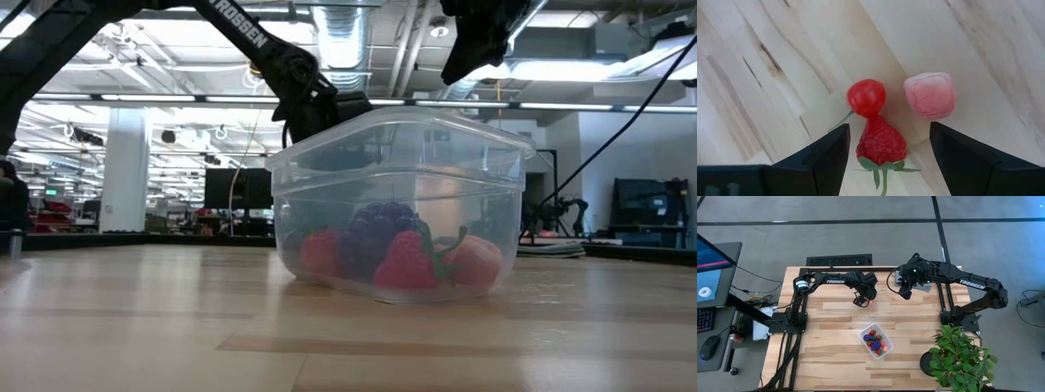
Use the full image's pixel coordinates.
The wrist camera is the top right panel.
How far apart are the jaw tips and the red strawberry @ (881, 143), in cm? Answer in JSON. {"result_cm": 1.1}
